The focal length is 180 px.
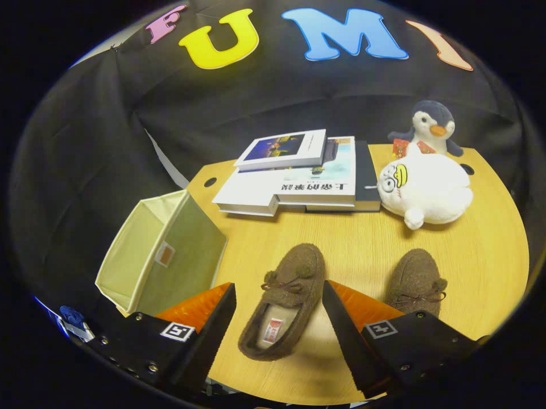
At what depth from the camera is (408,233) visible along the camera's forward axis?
275mm

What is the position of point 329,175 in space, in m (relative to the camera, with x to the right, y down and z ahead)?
(0.114, -0.067, 0.356)

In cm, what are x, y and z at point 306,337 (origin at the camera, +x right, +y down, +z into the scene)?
(4.9, 23.3, 20.3)

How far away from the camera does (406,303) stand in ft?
0.468

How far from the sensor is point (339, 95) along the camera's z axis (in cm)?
45.1

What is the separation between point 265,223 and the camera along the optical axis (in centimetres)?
42.3

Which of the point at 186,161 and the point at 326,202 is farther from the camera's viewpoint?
the point at 186,161

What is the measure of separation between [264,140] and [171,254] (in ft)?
1.465

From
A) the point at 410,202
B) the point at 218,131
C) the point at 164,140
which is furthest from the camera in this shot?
the point at 164,140

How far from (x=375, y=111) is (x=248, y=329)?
28.17 inches

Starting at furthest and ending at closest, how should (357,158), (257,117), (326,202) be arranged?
(257,117) > (357,158) > (326,202)

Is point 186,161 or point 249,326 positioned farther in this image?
point 186,161

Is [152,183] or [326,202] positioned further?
[152,183]

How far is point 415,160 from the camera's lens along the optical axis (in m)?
0.248

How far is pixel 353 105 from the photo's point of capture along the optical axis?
0.462 metres

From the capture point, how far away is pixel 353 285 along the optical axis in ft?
0.810

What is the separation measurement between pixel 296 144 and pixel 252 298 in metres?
0.414

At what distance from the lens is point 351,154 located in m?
0.388

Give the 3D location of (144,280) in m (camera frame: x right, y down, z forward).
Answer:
(-0.183, 0.121, 0.187)

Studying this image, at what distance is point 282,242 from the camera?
367 mm

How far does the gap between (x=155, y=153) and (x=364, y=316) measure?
106.3cm

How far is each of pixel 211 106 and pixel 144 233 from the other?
0.566 meters

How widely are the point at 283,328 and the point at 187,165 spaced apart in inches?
36.80
